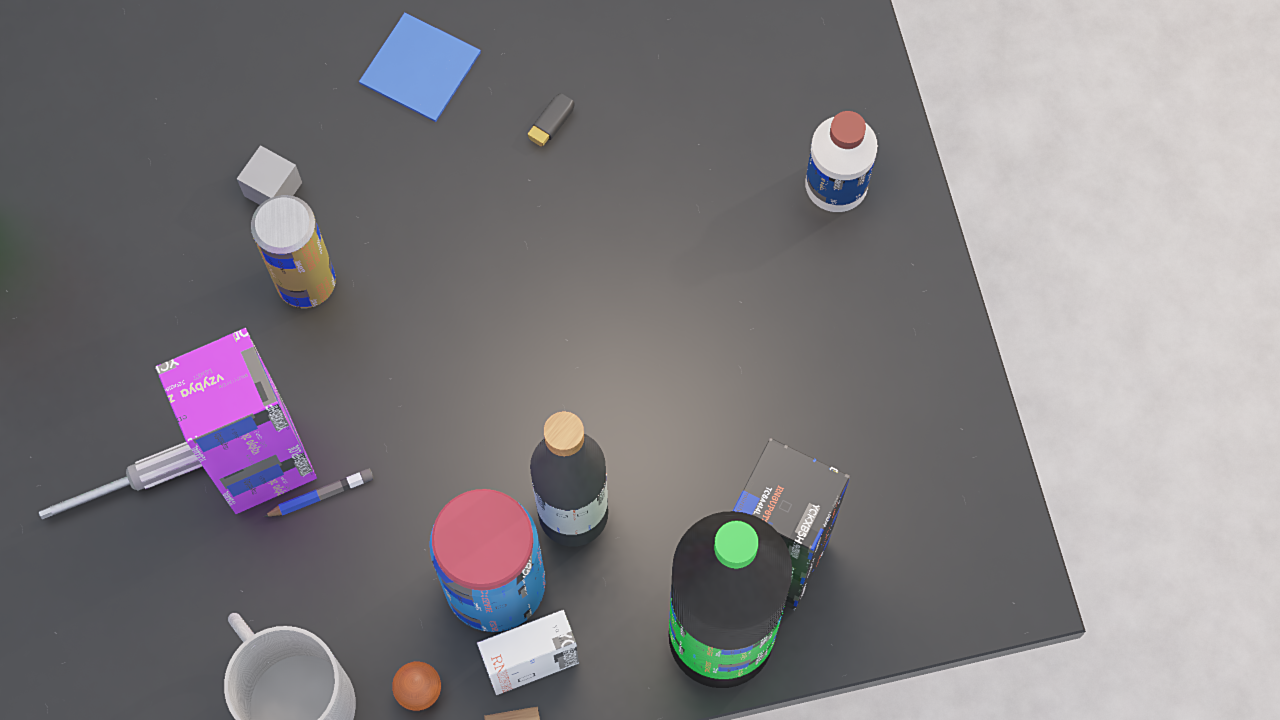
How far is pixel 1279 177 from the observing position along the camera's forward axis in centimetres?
284.2

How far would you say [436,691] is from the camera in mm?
1717

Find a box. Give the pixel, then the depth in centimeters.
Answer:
(236, 421), 160.8 centimeters

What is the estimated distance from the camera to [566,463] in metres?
1.607

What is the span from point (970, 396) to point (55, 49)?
0.895 m

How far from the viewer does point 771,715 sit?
2.599m

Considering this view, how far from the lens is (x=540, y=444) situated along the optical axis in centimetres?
166.0

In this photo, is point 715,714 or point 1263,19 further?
point 1263,19

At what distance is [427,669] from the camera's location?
67.61 inches

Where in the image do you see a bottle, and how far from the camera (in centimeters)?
[569,482], 163.5 centimeters

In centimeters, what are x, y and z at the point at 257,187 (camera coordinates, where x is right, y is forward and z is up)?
(-33.8, 185.7, 15.2)

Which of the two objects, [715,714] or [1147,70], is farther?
[1147,70]

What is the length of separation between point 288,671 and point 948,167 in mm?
1410

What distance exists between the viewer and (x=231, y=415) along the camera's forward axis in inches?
63.33

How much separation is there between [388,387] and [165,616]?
0.271m

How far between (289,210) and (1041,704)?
1289 millimetres

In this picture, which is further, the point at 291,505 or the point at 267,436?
the point at 291,505

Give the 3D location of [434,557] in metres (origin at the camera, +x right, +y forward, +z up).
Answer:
(-0.161, 1.643, -0.154)

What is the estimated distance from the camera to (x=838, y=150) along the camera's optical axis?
70.88 inches
